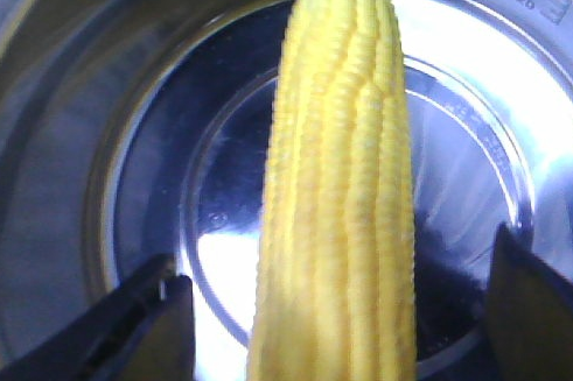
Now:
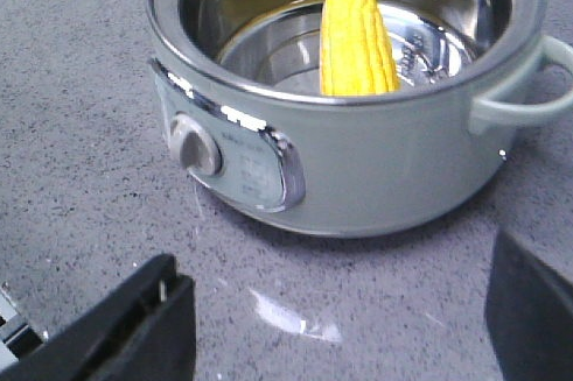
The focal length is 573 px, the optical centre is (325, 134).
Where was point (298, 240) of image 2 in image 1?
out of view
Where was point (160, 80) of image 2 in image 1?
out of view
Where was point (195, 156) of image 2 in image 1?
out of view
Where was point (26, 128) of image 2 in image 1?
out of view
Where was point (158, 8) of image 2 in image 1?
out of view
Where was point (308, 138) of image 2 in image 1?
out of view
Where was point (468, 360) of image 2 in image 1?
out of view
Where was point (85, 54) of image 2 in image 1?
out of view
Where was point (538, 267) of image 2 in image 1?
on the gripper
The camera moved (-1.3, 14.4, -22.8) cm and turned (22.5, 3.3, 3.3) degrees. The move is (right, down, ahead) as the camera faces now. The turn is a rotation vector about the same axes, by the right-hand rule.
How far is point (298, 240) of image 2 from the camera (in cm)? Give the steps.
In image 1: out of view, so can't triangulate
Depth by eye ≈ 38.2 cm
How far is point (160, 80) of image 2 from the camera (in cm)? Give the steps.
In image 1: out of view, so can't triangulate
Depth by eye ≈ 32.5 cm
